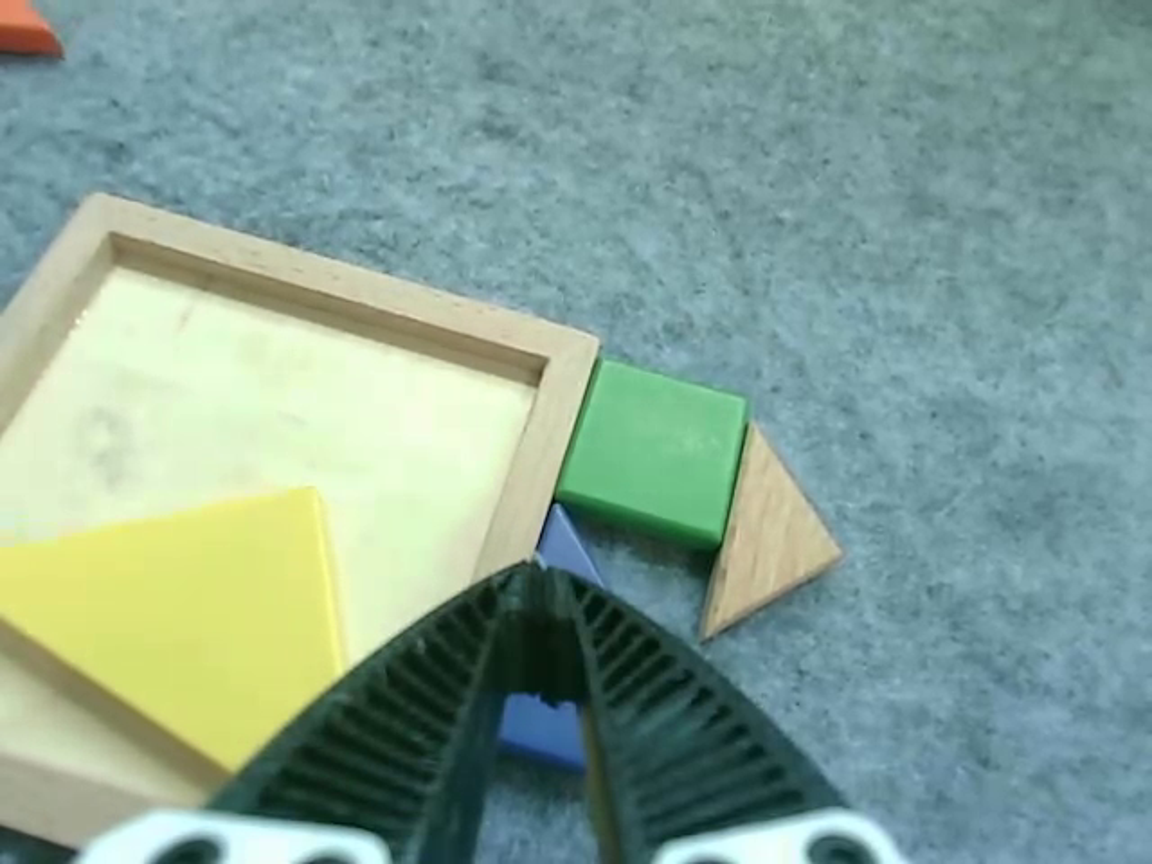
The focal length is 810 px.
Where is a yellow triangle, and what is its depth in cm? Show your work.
Pixel: (198, 602)
Edge pixels: (152, 520), (200, 752)
Size in pixels = sqrt((200 - 152)**2 + (752 - 520)**2) = 237 px
Real size ~ 4.5 cm
Distance from the camera = focal length * real size / size in pixels = 810 * 4.5 / 237 = 15.4 cm
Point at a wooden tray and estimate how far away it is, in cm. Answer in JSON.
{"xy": [573, 387], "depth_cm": 17.8}
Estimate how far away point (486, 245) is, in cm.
20.2
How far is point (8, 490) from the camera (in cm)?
16.2
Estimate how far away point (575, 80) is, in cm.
23.0
